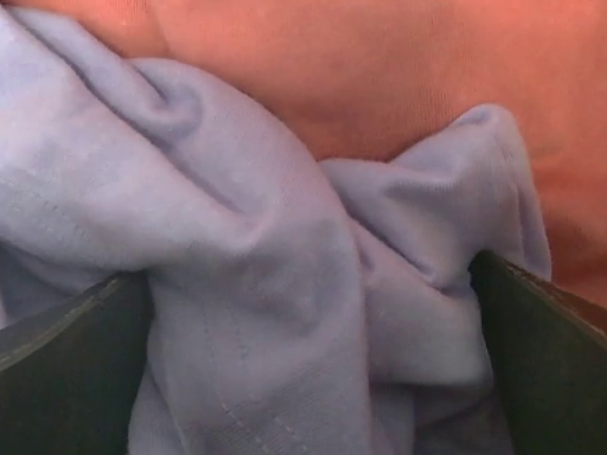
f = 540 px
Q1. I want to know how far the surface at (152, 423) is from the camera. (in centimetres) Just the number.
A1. 12.0

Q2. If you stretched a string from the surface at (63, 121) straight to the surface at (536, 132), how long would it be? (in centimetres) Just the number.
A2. 11.0

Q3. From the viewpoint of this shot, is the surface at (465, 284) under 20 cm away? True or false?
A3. True.

